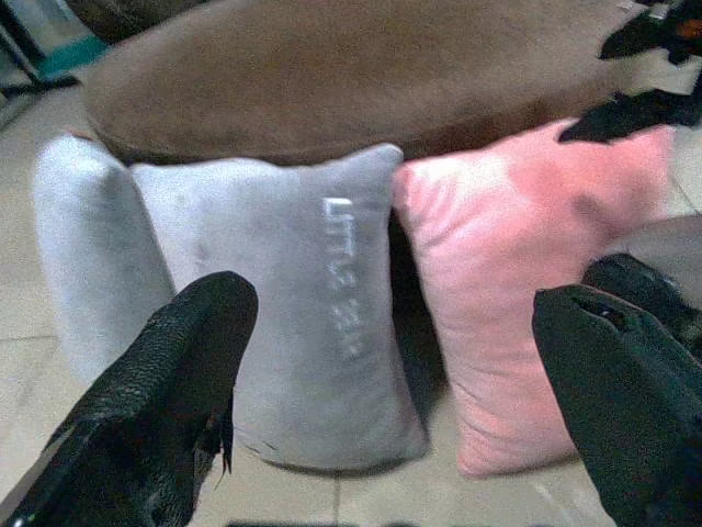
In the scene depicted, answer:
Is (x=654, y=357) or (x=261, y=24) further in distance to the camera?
(x=261, y=24)

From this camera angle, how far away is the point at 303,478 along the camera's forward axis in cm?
56.6

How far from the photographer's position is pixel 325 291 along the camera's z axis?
381 millimetres

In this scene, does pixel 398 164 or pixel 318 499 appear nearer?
pixel 398 164

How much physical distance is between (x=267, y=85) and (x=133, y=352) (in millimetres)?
411

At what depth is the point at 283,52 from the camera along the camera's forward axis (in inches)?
17.35

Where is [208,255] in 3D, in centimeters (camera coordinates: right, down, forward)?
(-13.4, -0.8, 40.4)

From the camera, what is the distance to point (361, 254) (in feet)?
1.233

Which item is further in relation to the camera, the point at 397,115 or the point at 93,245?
the point at 93,245

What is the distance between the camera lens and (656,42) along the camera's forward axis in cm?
25.8

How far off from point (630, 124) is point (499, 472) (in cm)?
41.5

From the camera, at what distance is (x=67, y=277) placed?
1.769 ft

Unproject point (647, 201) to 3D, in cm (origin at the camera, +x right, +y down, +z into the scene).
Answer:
(25.8, -5.6, 39.4)

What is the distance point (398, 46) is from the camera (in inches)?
16.22

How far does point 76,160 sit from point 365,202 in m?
0.341

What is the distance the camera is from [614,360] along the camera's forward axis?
0.073 m

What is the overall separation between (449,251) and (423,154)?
0.318ft

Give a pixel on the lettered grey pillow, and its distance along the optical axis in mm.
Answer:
(317,298), 384 mm
